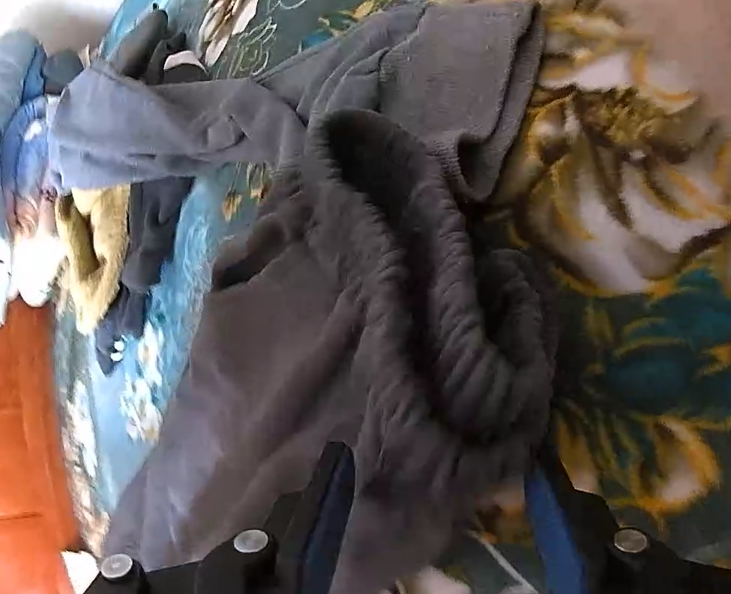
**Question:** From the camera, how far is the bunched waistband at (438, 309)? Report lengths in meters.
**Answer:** 0.136 meters.

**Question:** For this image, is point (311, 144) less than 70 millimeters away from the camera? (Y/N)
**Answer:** N.

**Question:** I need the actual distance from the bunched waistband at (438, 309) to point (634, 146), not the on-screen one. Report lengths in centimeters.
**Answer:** 9.5 centimeters.

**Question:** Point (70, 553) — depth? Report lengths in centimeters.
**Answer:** 89.0 centimeters.

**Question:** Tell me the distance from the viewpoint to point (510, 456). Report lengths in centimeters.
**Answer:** 12.0 centimeters.

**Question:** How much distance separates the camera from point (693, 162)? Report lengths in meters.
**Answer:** 0.124 meters.

